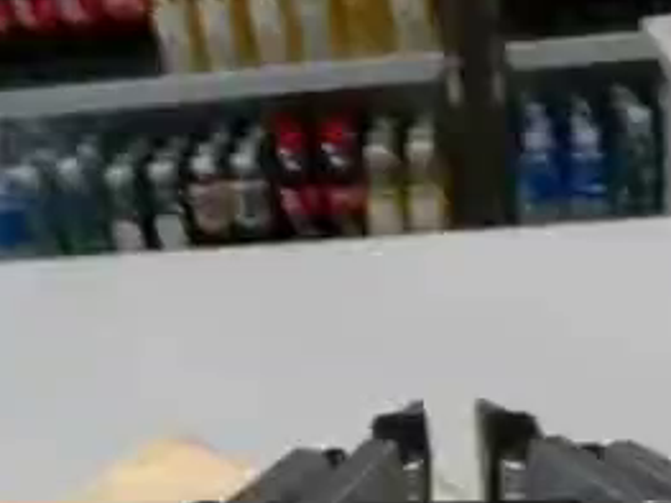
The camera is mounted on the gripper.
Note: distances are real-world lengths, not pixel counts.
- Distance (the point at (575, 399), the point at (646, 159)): 98.1 centimeters
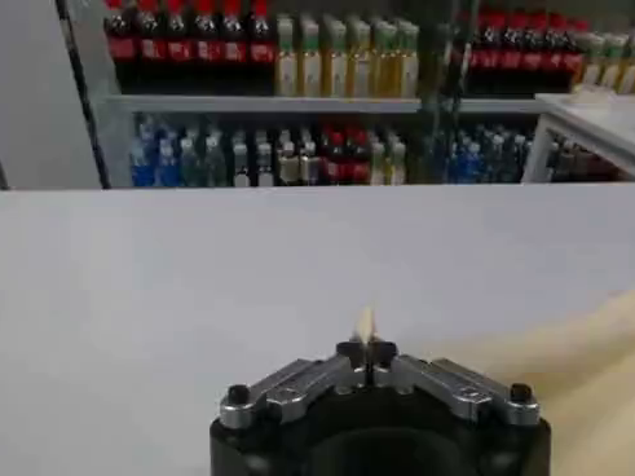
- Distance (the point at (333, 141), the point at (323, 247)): 92.9 centimeters
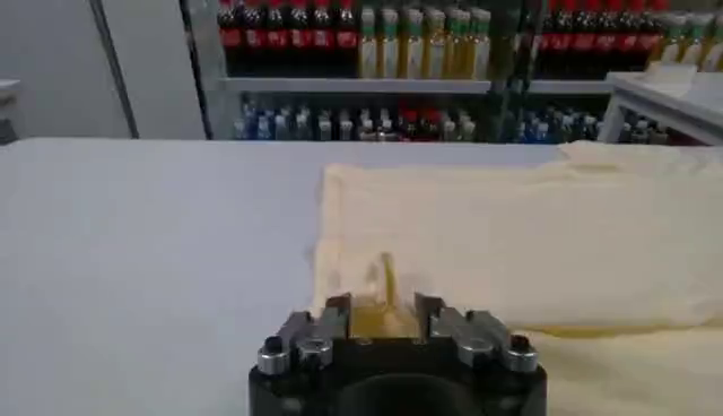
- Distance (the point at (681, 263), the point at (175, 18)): 190.5 centimeters
